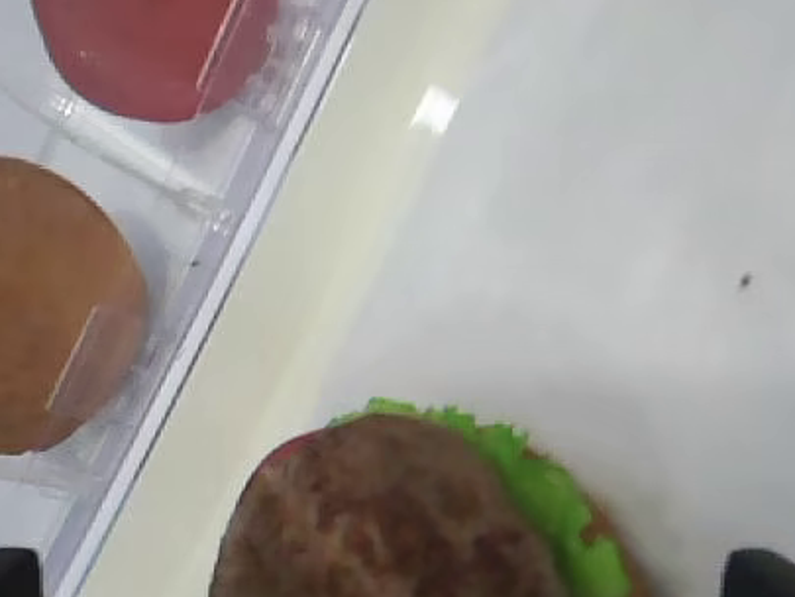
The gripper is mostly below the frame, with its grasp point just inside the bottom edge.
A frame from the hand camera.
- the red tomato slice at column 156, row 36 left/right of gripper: left
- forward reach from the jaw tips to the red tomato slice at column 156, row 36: 217mm
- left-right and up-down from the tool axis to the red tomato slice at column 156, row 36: left: 71mm / up: 62mm
